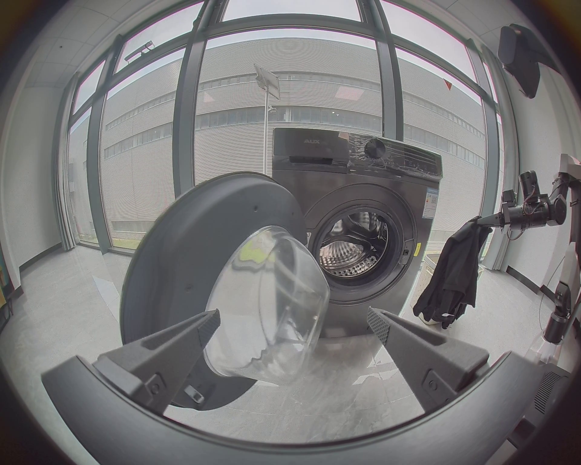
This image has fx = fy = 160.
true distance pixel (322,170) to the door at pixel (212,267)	381 millimetres
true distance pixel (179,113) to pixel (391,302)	1657 millimetres
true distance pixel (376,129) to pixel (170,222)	1315 millimetres
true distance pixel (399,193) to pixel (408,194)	37 millimetres
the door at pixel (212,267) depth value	159 millimetres
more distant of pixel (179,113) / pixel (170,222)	Pixel (179,113)
